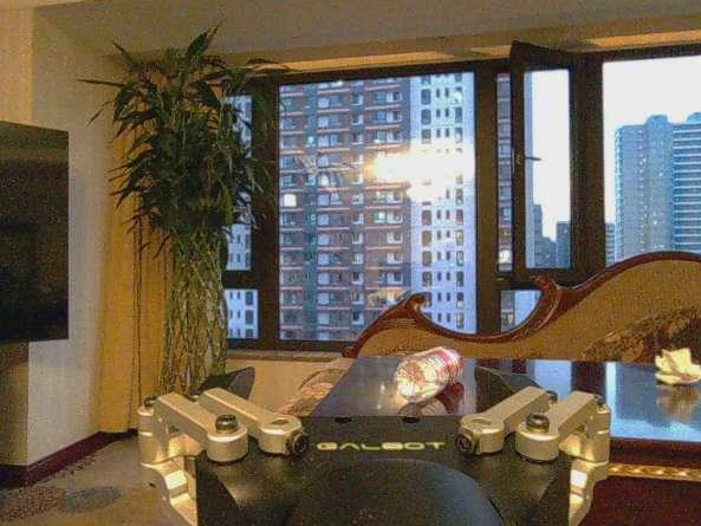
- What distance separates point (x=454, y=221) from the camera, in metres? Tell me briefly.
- Measured from the camera, point (x=454, y=221) is 2.506 m away.
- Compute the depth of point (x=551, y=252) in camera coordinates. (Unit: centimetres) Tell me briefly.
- Point (x=551, y=252) appears at a camera distance of 242.2 cm.
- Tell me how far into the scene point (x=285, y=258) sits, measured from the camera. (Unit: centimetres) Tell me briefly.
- Point (x=285, y=258) is at a depth of 259.7 cm.
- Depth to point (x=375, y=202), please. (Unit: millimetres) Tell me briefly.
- Point (x=375, y=202) sits 2550 mm from the camera.
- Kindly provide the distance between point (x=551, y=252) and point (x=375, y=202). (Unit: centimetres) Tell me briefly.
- Between point (x=551, y=252) and point (x=375, y=202), the distance is 95.1 cm.
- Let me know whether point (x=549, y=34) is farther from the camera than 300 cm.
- no
